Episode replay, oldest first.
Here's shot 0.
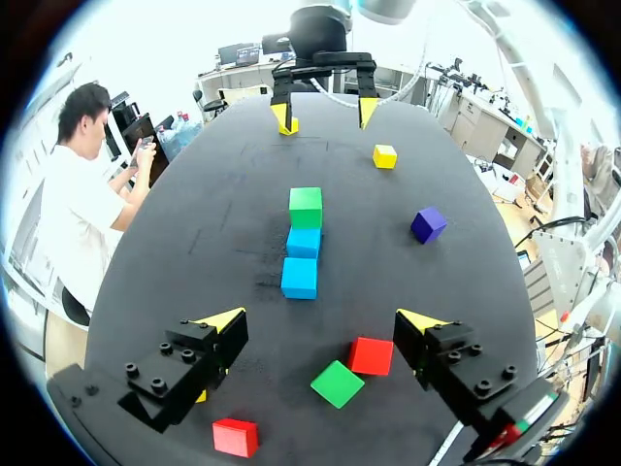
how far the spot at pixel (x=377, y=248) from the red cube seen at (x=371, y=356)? Approximately 12.7 cm.
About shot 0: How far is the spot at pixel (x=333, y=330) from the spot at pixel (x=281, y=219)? Approximately 14.6 cm.
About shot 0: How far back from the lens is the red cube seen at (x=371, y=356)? Approximately 13.9 cm.
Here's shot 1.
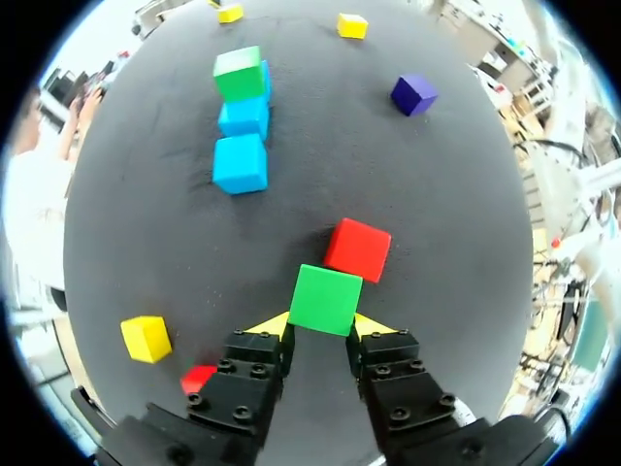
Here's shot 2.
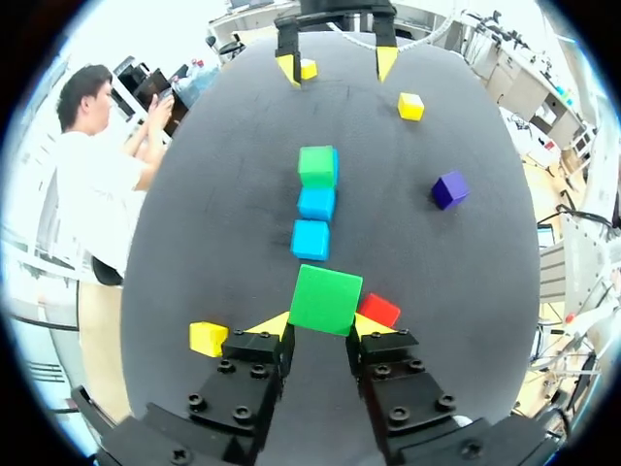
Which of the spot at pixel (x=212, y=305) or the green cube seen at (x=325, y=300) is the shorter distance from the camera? The green cube seen at (x=325, y=300).
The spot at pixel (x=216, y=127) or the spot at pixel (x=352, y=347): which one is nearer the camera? The spot at pixel (x=352, y=347).
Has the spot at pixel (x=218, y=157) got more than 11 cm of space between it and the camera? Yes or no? Yes.
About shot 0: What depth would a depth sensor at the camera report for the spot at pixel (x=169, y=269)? Approximately 20.7 cm.
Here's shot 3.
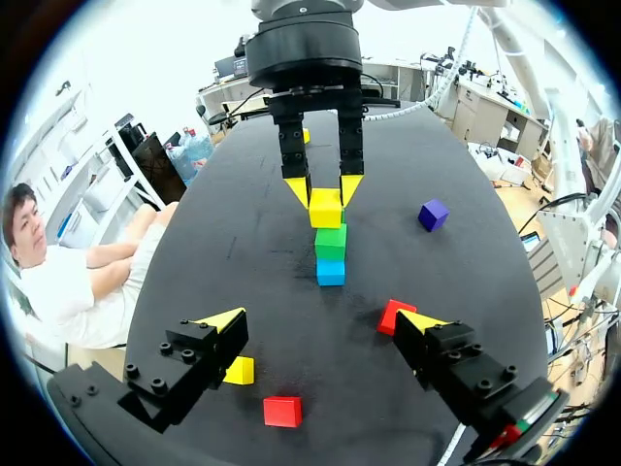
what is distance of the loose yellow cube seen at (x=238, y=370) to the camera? Approximately 16.1 cm.
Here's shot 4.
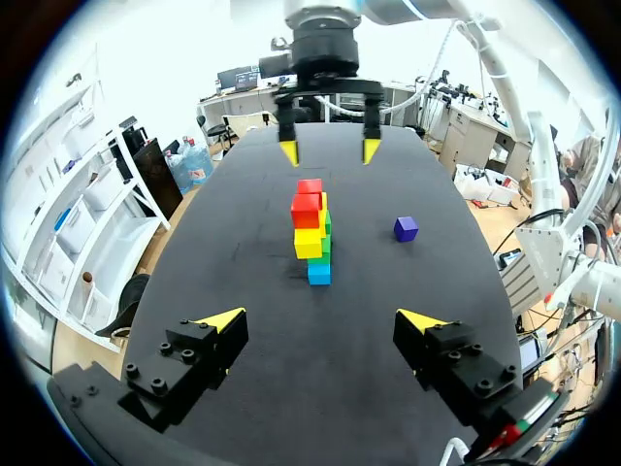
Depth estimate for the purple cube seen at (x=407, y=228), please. Approximately 31.6 cm.
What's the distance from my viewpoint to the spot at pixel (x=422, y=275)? Approximately 29.3 cm.
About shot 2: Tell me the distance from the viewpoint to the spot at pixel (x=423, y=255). Approximately 20.0 cm.
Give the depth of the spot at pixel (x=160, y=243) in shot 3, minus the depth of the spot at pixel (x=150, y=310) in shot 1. 18.7 cm.
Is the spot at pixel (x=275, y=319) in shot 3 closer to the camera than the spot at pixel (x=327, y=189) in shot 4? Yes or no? Yes.
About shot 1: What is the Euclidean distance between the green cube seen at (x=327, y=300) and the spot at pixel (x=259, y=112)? Approximately 12.5 cm.
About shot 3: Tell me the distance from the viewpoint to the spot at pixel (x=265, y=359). Approximately 19.3 cm.
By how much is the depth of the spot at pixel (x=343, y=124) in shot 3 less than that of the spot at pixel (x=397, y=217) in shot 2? 6.3 cm.
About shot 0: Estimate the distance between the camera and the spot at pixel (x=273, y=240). Approximately 23.6 cm.
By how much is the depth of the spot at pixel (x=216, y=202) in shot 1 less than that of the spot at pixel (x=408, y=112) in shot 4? 221.2 cm.
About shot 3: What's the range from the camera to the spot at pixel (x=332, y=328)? Approximately 20.9 cm.
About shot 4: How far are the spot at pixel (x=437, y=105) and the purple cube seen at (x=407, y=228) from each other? Approximately 244.3 cm.
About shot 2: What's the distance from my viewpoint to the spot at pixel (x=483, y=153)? Approximately 22.8 cm.
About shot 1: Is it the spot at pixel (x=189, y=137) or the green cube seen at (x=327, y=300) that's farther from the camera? The spot at pixel (x=189, y=137).
